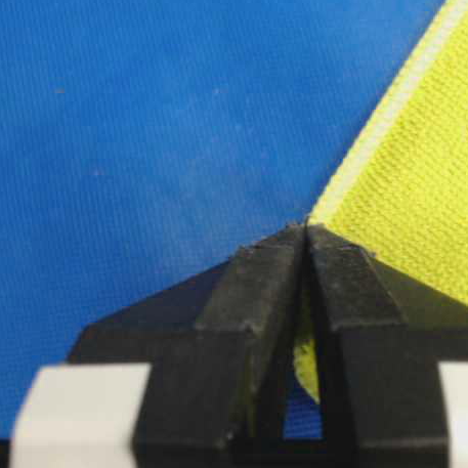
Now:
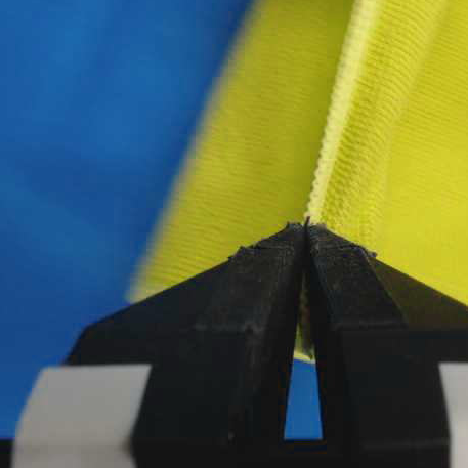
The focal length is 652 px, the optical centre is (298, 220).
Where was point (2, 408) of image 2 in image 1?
out of view
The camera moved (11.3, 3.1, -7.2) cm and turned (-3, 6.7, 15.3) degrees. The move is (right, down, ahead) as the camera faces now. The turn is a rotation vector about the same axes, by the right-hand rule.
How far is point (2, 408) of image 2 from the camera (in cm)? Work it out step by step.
In image 1: out of view, so can't triangulate
Depth: about 22.8 cm
